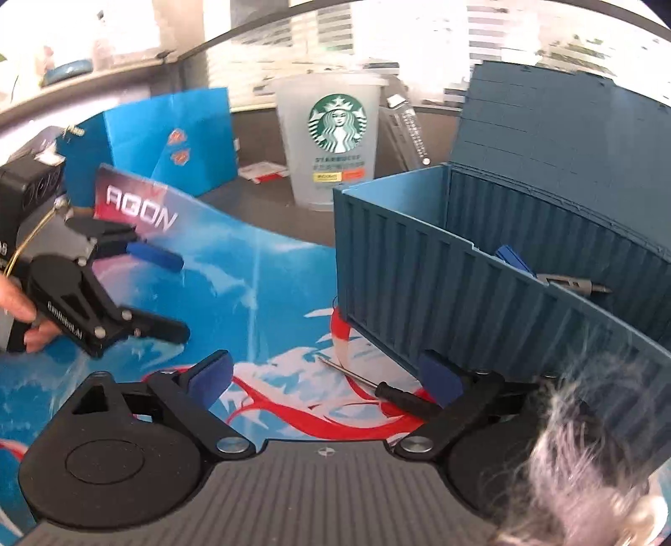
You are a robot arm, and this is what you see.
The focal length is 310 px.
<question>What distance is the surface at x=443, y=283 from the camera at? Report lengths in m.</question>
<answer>0.132 m</answer>
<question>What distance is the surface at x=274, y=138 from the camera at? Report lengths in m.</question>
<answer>0.627 m</answer>
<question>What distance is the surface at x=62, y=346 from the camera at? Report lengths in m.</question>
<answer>0.201 m</answer>
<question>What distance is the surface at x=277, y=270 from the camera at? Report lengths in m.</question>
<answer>0.284 m</answer>
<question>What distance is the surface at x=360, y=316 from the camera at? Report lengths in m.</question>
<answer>0.199 m</answer>
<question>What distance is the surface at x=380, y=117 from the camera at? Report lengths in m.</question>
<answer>0.385 m</answer>
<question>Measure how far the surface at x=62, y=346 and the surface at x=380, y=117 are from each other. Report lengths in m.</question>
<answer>0.456 m</answer>
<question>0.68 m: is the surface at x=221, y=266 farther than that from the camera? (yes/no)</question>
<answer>no</answer>
